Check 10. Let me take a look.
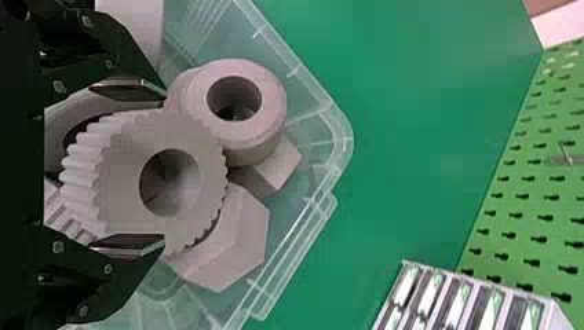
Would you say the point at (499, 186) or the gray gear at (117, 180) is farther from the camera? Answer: The point at (499, 186) is the farther one.
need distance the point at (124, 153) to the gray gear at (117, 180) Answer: It's about 0.7 inches.
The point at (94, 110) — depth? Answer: That's 8.6 inches.
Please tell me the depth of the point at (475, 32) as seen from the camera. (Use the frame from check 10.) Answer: Roughly 28.2 inches from the viewpoint.
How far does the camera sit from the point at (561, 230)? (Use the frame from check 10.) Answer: Roughly 21.2 inches from the viewpoint.
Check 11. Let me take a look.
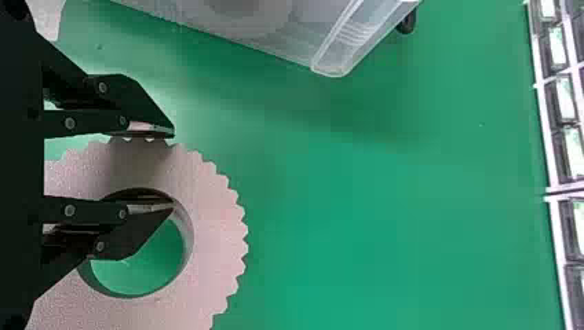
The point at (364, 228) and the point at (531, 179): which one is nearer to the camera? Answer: The point at (364, 228).
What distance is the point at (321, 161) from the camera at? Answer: Looks like 11.7 inches.
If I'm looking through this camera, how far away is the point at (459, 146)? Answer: I'd say 14.3 inches.
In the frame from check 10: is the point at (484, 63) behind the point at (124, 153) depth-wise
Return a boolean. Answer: true
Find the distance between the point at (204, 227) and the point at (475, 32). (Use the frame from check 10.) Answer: The distance is about 31.4 inches.
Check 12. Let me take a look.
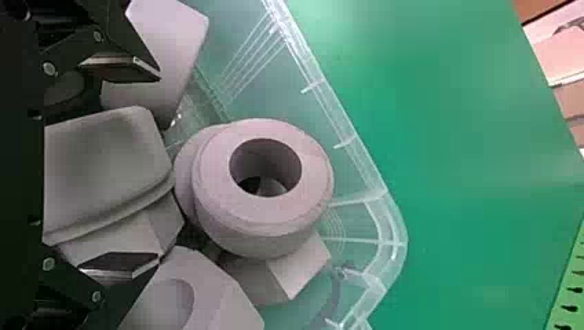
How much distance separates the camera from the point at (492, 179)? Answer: The camera is 22.7 inches from the point at (492, 179).
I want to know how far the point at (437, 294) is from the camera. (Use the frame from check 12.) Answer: 17.4 inches.
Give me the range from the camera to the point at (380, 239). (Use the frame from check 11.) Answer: 11.7 inches, roughly.
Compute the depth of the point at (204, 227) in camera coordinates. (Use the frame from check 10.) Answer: I'd estimate 9.3 inches.
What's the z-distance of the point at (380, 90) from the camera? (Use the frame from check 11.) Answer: It's roughly 13.6 inches from the lens.
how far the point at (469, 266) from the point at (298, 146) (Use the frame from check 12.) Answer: They're about 17.2 inches apart.
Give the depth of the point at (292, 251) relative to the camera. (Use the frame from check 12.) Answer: Estimated at 8.4 inches.
